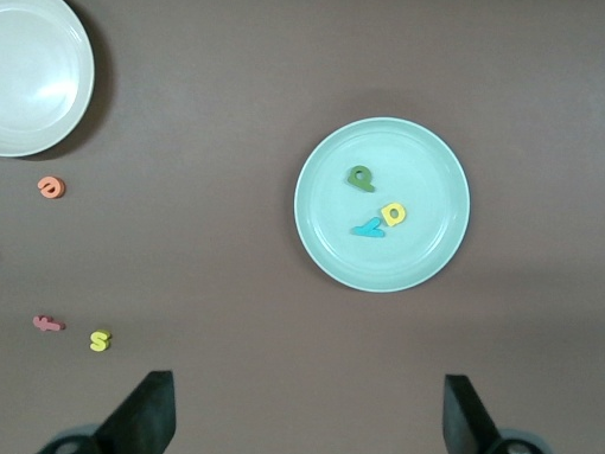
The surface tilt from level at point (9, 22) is 3 degrees.
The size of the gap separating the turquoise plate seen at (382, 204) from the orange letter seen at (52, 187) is 27.7 cm.
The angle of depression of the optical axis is 81 degrees.
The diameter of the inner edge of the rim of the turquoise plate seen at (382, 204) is 18.8 cm.
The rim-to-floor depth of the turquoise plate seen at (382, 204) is 2.0 cm.
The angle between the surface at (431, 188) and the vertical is 84 degrees.
